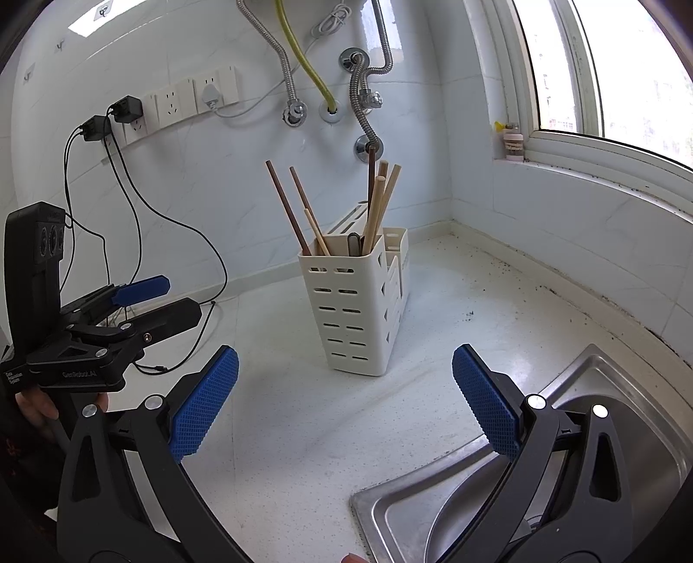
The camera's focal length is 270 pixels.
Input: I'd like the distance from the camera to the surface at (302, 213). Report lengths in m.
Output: Somewhere near 0.55 m.
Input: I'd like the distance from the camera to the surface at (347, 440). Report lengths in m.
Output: Somewhere near 0.24 m.
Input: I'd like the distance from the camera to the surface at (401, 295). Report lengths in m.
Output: Somewhere near 0.39 m.
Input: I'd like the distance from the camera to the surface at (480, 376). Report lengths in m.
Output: Somewhere near 0.08 m.
